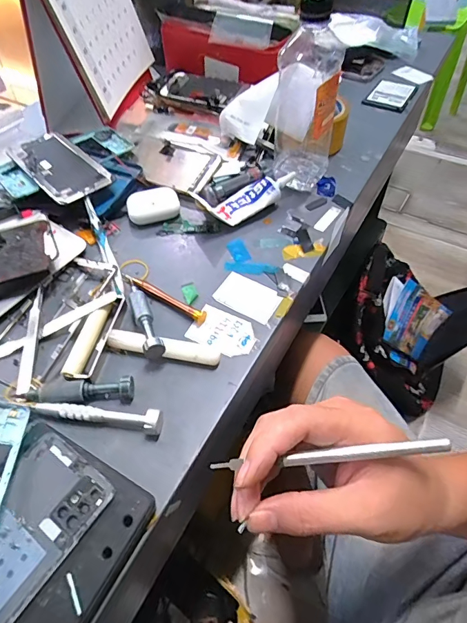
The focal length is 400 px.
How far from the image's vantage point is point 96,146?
0.522 m

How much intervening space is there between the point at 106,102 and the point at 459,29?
1699 millimetres

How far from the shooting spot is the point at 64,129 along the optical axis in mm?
640

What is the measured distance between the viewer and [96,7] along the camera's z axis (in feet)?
1.679

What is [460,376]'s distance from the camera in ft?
3.694

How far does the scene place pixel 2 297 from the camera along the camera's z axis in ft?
1.227

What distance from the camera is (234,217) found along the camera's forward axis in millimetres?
448

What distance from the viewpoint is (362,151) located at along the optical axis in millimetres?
531

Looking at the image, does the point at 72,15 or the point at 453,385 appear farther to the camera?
the point at 453,385

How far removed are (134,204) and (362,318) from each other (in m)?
0.612

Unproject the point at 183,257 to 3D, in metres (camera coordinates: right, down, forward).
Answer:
(-0.054, -0.058, 0.425)

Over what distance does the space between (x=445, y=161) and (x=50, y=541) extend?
76.19 inches

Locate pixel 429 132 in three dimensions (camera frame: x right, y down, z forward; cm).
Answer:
(92.8, -85.0, 188.4)

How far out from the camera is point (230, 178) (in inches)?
19.06

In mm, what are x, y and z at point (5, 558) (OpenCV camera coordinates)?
(-139, 149, 253)

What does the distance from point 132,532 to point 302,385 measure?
42.7 cm

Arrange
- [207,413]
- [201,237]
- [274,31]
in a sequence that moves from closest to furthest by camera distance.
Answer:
1. [207,413]
2. [201,237]
3. [274,31]

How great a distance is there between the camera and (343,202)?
1.548 feet

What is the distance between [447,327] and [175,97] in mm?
842

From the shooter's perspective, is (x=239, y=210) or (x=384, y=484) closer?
(x=384, y=484)

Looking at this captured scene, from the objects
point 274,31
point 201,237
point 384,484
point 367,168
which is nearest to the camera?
point 384,484

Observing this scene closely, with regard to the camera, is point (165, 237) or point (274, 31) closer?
point (165, 237)

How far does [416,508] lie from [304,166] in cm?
39.0
